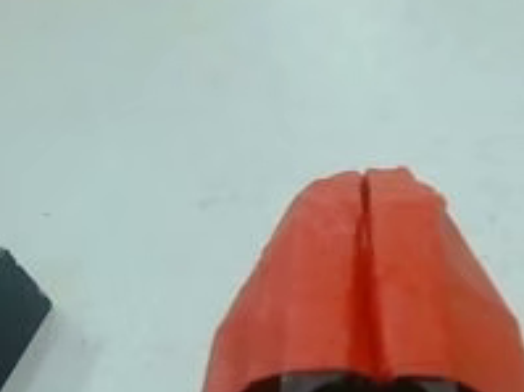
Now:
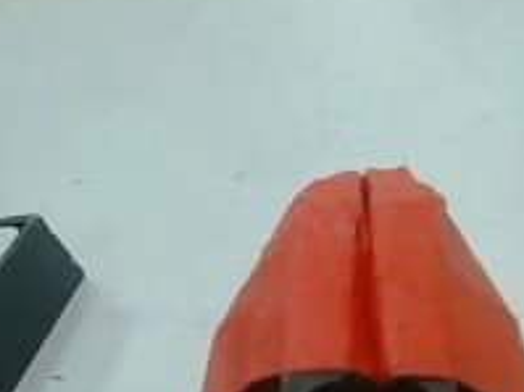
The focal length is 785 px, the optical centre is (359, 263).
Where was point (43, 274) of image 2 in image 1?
[10, 306]
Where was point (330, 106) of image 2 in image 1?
[292, 134]
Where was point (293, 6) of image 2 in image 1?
[259, 36]
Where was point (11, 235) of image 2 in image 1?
out of view
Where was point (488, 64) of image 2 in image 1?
[443, 90]
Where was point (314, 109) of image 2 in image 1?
[277, 137]
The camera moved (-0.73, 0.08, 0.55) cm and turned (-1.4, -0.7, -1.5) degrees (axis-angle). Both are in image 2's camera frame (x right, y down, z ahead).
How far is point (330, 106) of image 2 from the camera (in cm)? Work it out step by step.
Same point in image 1: (292, 134)
Lens distortion: small
Corrected for the turn = (292, 134) rotated by (1.4, 0.7, 1.5) degrees = (305, 113)
Disparity in x = 305 - 330 = -25 px
Pixels from centre = 305 - 359 = -54 px
Depth = (focal length · move right - pixels from centre · move ahead) / disparity = (785 · (-0.73) - (-54) · 0.55) / (-25) = (-573.05 - (-29.7)) / (-25) = -543.35 / (-25) = 21.7 cm
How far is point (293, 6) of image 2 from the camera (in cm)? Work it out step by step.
Same point in image 1: (259, 36)
Lens distortion: small
Corrected for the turn = (259, 36) rotated by (1.4, 0.7, 1.5) degrees = (274, 13)
Disparity in x = 274 - 293 = -19 px
Pixels from centre = 274 - 359 = -85 px
Depth = (focal length · move right - pixels from centre · move ahead) / disparity = (785 · (-0.73) - (-85) · 0.55) / (-19) = (-573.05 - (-46.75)) / (-19) = -526.3 / (-19) = 27.7 cm
